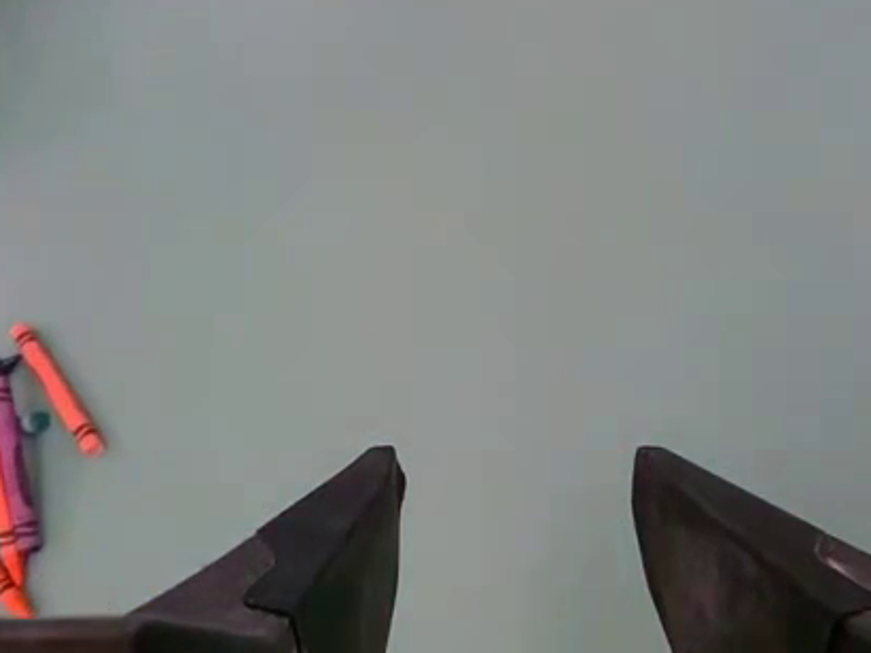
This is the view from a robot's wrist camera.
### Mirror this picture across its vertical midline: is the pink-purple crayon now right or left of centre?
right

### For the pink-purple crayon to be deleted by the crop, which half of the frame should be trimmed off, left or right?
left

